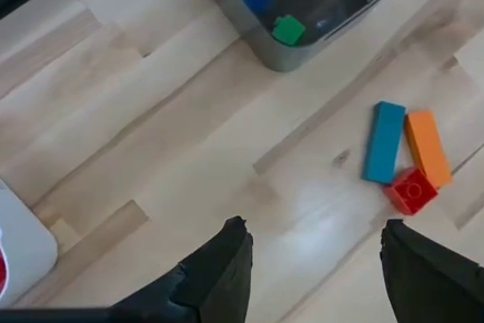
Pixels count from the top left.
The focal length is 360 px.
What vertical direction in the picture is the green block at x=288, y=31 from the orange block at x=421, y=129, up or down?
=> Up
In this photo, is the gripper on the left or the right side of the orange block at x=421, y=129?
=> Left
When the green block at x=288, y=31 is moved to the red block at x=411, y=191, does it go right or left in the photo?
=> Right
